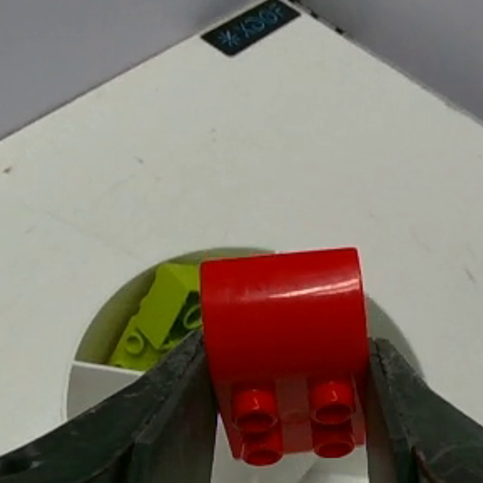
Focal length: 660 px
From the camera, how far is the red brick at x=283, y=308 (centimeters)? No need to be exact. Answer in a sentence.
The distance between the lens and the red brick at x=283, y=308 is 13 centimeters.
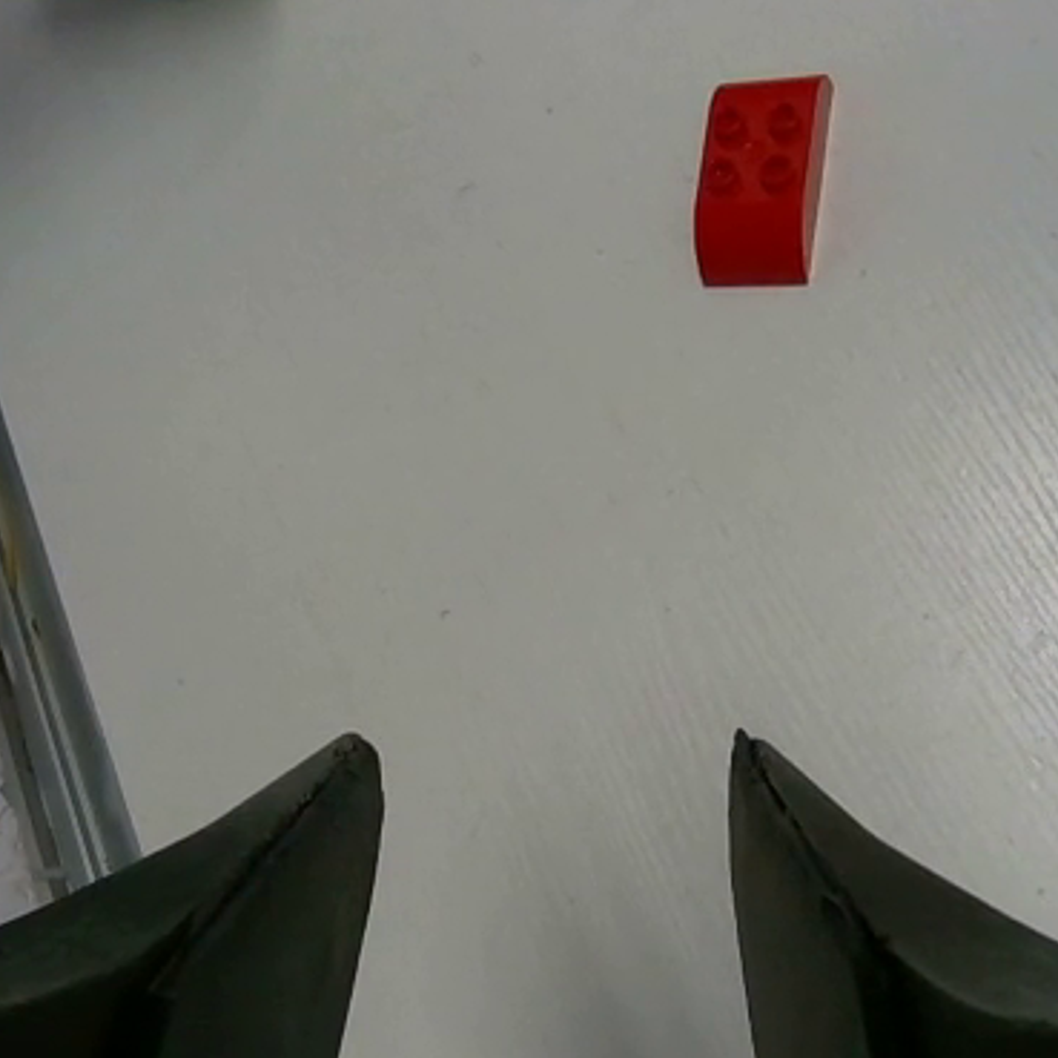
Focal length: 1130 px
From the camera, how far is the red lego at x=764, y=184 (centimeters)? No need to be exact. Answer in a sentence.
The distance between the lens and the red lego at x=764, y=184 is 32 centimeters.
